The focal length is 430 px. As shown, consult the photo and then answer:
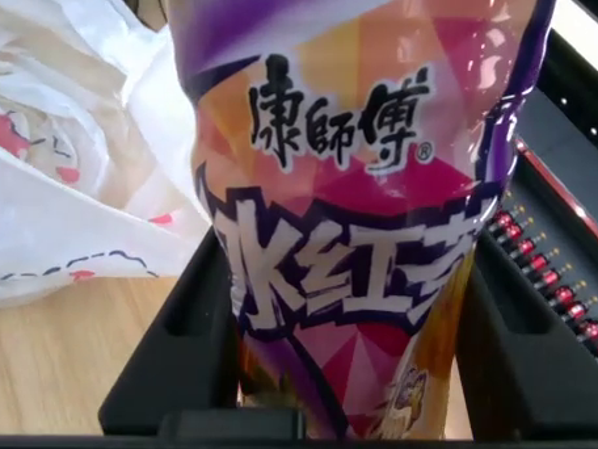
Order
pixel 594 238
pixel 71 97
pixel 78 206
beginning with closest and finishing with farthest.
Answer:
pixel 78 206, pixel 71 97, pixel 594 238

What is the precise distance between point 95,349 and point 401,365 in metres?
0.208

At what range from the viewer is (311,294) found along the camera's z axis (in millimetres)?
73

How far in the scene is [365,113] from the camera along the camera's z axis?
5.9cm

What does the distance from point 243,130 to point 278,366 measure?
0.045 m

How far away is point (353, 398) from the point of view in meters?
0.082

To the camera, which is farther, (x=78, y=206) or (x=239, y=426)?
(x=78, y=206)

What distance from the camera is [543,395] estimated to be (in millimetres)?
66

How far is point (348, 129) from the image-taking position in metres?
0.060

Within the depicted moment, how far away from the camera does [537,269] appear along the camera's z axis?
5.997 feet

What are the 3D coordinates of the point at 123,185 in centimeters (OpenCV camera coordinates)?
(-12.0, -2.6, 29.9)

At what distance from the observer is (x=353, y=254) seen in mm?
68

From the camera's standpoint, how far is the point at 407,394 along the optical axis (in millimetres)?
87

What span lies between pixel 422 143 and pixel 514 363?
41 millimetres

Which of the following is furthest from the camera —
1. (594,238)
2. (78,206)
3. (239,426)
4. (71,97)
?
(594,238)

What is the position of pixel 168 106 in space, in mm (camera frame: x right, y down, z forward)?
(-77, -70, 258)

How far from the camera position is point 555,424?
6.2 centimetres

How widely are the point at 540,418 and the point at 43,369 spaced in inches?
8.47

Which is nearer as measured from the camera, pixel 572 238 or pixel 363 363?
pixel 363 363

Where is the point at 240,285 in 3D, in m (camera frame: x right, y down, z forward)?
(-0.010, 0.011, 0.077)

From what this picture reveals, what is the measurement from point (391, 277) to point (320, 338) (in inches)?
0.68

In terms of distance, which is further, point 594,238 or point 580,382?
point 594,238

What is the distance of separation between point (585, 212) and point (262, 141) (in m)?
2.120
